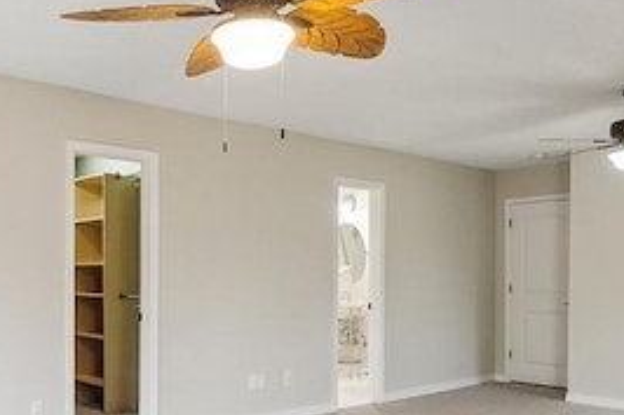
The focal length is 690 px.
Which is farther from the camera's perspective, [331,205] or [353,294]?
[353,294]

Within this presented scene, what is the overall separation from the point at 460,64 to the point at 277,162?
1.92m

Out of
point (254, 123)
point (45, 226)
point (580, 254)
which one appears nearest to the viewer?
point (45, 226)

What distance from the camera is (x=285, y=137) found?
230 inches

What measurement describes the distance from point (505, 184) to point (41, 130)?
5.63 metres

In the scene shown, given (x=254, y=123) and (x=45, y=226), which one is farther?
(x=254, y=123)

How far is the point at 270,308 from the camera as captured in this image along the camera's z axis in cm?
554

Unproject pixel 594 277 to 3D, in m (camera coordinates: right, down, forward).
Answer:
(2.56, 0.70, 6.92)

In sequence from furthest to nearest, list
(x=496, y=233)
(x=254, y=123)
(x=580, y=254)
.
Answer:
(x=496, y=233), (x=580, y=254), (x=254, y=123)

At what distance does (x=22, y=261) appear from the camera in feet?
13.1

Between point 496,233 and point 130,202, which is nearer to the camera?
point 130,202

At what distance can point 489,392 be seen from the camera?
727 centimetres

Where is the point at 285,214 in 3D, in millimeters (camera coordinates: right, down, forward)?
(-255, 74, 5756)

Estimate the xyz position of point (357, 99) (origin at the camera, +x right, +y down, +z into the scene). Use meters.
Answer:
(0.27, -0.72, 4.98)

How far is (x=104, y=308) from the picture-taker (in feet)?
18.5

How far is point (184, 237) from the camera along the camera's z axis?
4.95m

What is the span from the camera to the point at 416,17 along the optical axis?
3.49 m

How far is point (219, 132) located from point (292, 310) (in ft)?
5.18

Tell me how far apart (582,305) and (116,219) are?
4445 mm

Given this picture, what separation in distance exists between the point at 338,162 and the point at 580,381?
3.11 meters

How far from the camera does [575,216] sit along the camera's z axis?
7109 mm

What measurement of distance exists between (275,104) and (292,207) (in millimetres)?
1114

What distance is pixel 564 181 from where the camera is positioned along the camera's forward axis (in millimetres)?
7820
